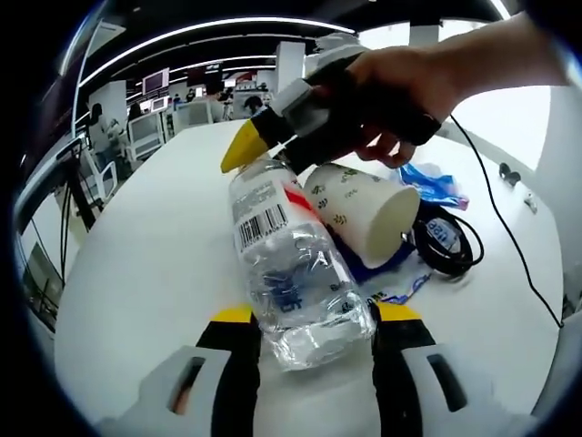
(1) Compared with point 250,73, is point 387,307 farther from the camera? (Y/N)
Solution: N.
(2) Compared with point 301,98, is point 279,245 farther from the camera? (Y/N)
Solution: N.
(3) Compared with point 261,271, is point 218,177 farther from the camera? (Y/N)
Solution: Y.
